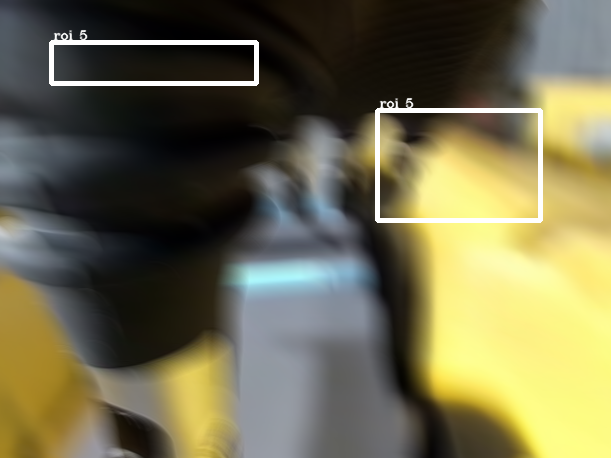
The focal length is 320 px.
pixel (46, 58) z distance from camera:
1.5 inches
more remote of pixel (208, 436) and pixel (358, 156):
Pixel (358, 156)
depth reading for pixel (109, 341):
2.5 inches
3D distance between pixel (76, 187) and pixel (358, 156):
5.3 inches
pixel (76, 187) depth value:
1.8 inches
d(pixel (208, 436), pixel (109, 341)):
1.8 inches
